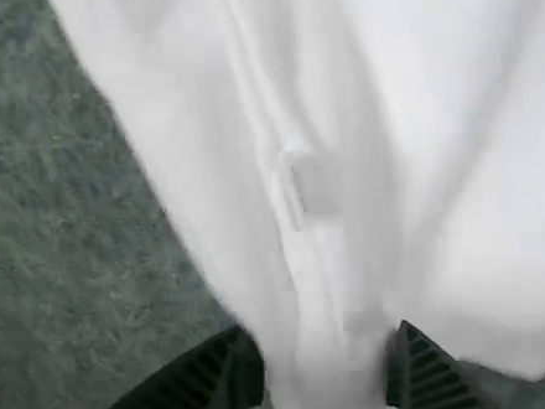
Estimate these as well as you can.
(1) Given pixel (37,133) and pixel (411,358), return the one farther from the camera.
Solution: pixel (37,133)
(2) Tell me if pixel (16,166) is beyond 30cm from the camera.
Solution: No
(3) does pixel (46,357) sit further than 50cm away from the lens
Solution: No
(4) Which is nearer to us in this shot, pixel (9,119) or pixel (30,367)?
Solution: pixel (9,119)
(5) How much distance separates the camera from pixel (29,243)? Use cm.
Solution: 18.7
